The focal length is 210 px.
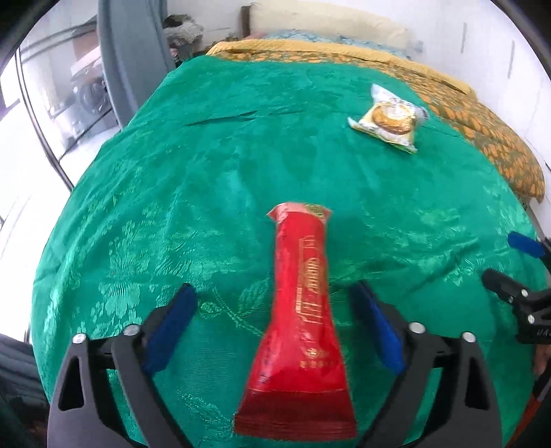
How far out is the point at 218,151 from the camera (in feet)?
0.648

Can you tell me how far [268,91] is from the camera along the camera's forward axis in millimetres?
315

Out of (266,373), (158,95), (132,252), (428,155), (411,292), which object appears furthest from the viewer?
(158,95)

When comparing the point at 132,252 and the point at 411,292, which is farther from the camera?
the point at 132,252

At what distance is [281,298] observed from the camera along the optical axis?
0.274 feet

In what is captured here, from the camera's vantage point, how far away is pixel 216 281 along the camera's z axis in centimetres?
11.8

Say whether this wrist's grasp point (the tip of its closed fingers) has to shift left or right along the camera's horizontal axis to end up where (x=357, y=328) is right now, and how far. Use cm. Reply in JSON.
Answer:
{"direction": "right", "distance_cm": 4.5}

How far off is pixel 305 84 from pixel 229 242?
37.2 cm

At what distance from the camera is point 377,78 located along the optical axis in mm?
422

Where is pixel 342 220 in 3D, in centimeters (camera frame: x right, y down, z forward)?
(4.8, -0.8, 14.2)

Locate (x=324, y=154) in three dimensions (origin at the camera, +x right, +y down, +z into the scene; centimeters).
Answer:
(4.9, -7.4, 19.2)

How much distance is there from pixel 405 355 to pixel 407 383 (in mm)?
16

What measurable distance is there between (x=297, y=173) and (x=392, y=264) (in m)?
0.105

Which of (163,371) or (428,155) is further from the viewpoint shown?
(428,155)

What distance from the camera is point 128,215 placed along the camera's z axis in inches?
5.93

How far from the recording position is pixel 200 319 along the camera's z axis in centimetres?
10.4

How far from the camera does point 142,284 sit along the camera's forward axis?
116mm

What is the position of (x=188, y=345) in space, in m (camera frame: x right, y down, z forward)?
(-0.047, 0.062, 0.095)

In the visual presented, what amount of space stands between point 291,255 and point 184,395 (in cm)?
9.5

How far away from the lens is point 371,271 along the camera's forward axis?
118mm

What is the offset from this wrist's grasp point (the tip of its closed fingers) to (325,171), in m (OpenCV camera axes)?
(0.044, -0.087, 0.045)

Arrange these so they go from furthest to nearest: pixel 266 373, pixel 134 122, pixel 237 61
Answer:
pixel 237 61 → pixel 134 122 → pixel 266 373

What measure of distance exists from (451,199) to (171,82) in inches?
22.16

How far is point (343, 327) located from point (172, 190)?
166 mm

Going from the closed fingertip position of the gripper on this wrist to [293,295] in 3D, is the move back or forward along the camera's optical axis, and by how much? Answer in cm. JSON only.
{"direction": "back", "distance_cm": 4.9}

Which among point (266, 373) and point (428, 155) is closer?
point (266, 373)

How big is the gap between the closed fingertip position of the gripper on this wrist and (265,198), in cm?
6.5
